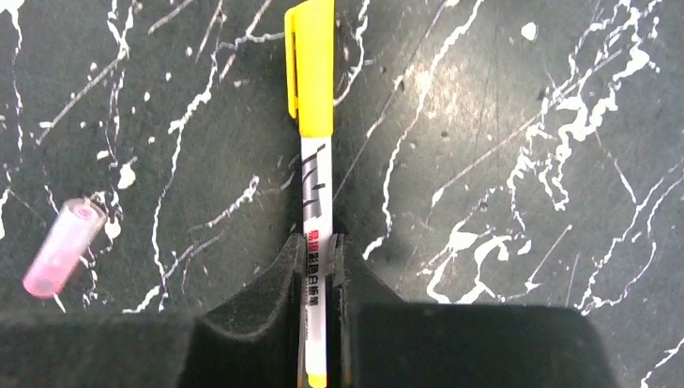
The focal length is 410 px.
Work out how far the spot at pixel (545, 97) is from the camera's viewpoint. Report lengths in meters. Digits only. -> 0.134
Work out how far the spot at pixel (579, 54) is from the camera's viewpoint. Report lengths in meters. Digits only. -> 0.130
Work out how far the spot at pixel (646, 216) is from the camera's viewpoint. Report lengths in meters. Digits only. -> 0.145
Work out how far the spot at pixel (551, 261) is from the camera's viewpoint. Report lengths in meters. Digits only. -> 0.151
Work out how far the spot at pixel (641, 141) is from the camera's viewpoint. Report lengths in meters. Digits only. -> 0.137
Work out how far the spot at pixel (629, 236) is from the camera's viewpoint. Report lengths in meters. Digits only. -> 0.147
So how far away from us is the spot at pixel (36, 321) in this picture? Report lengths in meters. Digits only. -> 0.033
